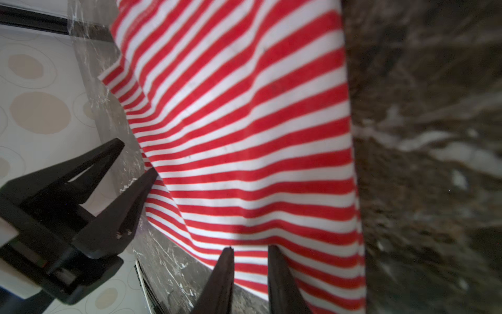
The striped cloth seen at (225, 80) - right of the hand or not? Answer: No
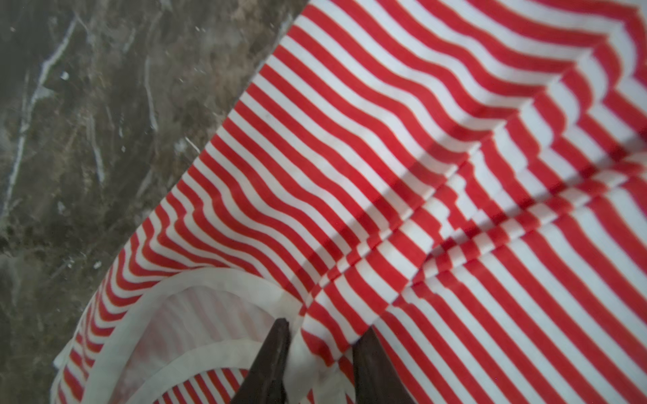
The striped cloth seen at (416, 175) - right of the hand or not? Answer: Yes
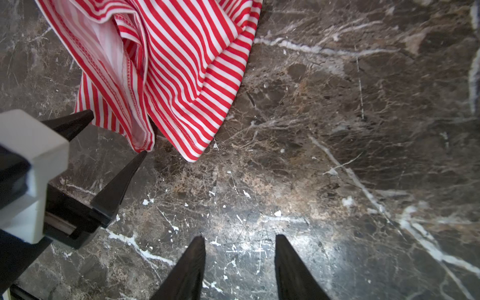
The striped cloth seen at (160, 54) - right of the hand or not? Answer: No
